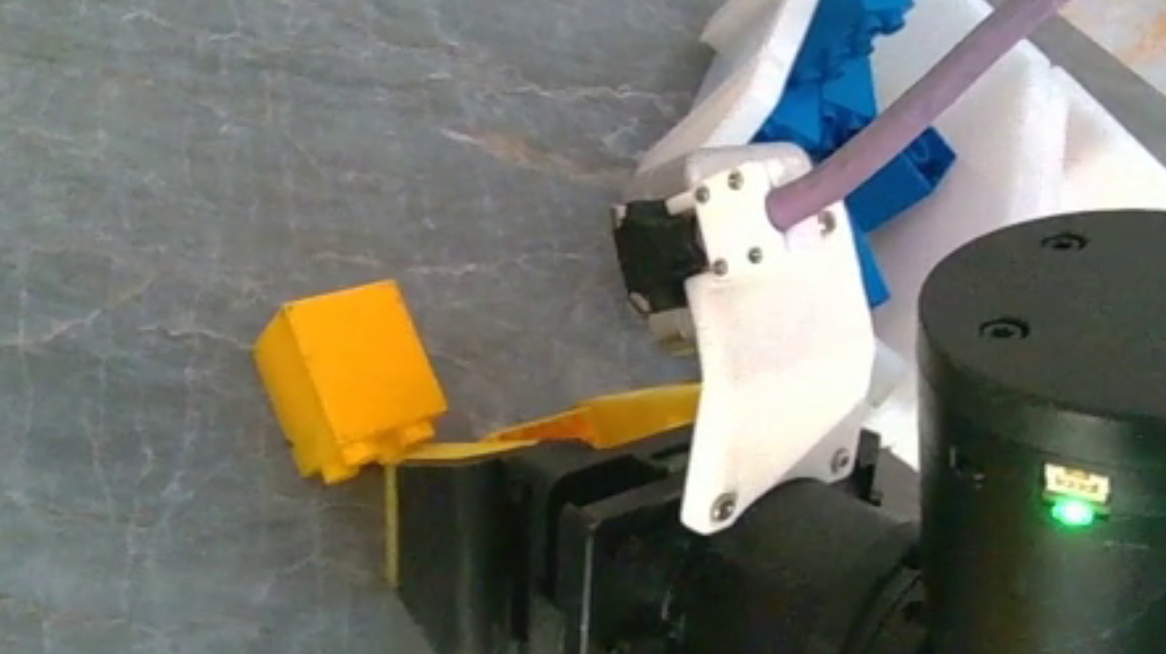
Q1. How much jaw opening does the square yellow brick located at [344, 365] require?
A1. 0.042 m

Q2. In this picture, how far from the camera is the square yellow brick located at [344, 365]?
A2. 0.259 m

